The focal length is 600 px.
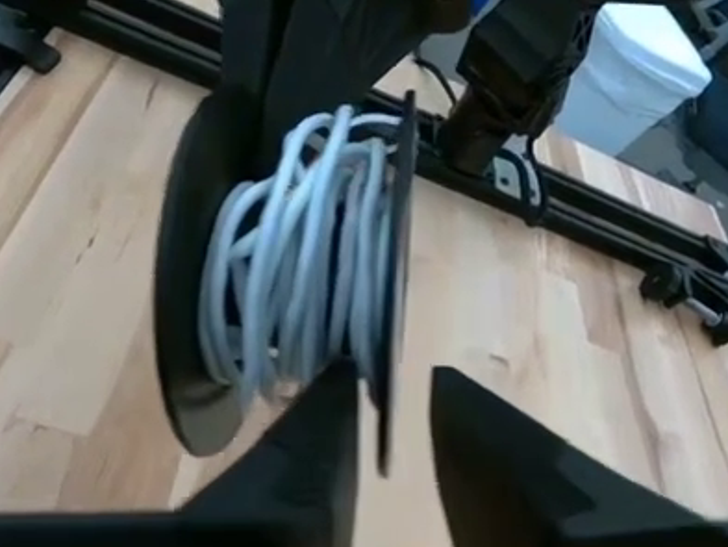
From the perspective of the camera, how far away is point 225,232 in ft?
0.336

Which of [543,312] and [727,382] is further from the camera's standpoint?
[727,382]

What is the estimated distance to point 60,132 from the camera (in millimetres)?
403

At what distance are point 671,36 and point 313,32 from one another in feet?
5.977

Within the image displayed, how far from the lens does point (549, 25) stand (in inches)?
17.59

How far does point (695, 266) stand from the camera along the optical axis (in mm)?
656

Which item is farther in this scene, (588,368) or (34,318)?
(588,368)

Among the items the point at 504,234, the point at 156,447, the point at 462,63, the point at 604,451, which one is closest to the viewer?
the point at 156,447

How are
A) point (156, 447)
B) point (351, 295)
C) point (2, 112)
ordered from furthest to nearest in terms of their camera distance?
point (2, 112) → point (156, 447) → point (351, 295)

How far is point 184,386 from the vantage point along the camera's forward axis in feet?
0.324

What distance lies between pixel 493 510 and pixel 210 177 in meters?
0.071

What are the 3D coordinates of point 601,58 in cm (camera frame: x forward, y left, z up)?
(157.5, -60.9, 55.3)

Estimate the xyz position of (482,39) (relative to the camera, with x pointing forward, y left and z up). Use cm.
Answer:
(46.4, -9.0, 17.8)

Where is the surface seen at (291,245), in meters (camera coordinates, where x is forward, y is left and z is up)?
(0.100, 0.012, 0.005)

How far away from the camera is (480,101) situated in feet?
1.660

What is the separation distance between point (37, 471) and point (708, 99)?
2.050 metres

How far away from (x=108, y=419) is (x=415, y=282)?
0.812ft

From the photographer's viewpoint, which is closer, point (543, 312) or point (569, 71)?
point (569, 71)

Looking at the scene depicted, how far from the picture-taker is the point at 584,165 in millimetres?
696

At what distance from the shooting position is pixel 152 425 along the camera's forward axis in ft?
1.039

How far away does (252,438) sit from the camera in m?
0.337

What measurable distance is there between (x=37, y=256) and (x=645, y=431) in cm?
46.0

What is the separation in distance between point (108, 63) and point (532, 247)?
15.55 inches
